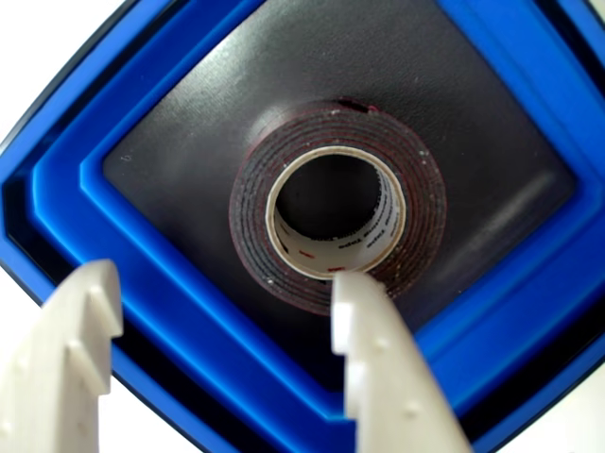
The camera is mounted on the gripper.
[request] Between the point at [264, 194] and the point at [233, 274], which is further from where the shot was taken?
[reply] The point at [233, 274], I'd say.
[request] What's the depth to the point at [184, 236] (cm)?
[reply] Around 15 cm.
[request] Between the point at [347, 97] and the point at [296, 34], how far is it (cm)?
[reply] It's about 3 cm.
